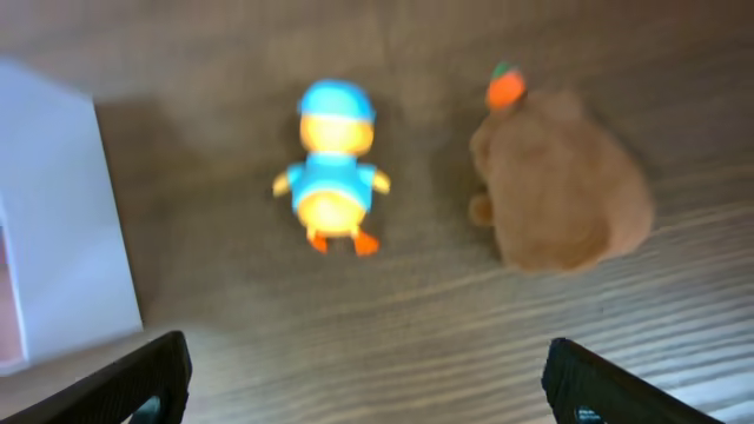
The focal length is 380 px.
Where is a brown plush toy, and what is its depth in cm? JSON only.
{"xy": [566, 181], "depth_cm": 19.5}
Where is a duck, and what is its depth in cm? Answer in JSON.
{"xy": [332, 166], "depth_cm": 25.3}
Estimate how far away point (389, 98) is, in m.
0.29
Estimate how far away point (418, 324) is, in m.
0.28
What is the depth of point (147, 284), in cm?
29.5
